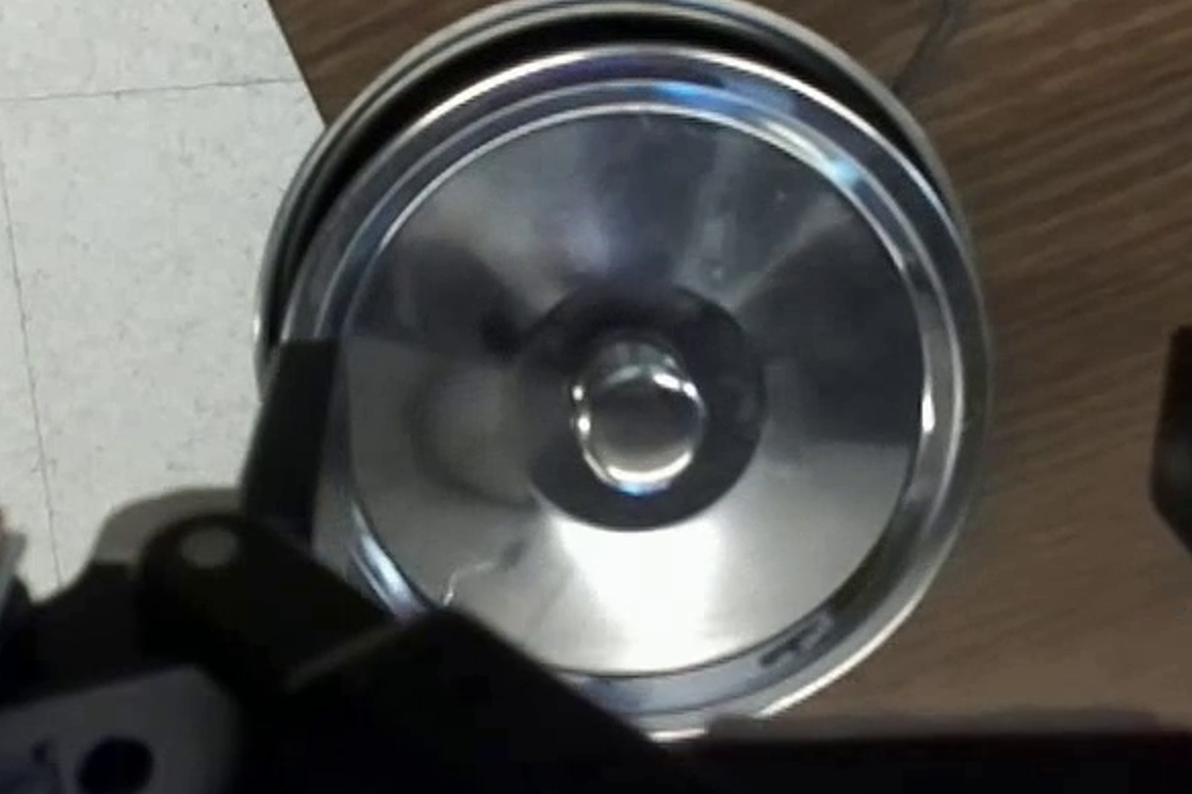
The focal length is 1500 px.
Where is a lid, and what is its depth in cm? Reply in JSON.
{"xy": [639, 290], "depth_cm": 17.1}
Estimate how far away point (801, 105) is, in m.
0.17
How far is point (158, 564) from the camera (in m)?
0.11
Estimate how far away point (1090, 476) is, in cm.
24.3
